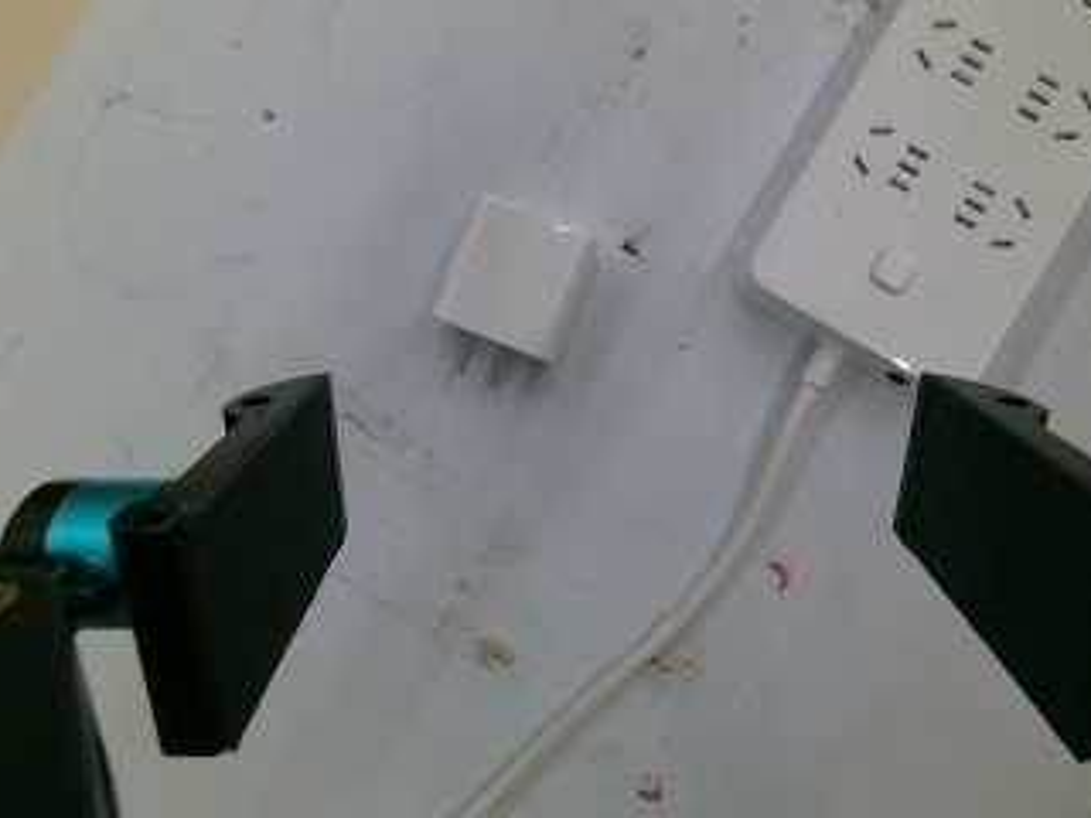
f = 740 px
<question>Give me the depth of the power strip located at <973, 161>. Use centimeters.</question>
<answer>24.8 centimeters</answer>
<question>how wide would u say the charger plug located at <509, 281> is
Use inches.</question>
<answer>2.0 inches</answer>
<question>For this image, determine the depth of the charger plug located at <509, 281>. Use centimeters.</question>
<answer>27.1 centimeters</answer>
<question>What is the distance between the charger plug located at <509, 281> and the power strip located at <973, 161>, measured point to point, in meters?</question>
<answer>0.164 meters</answer>
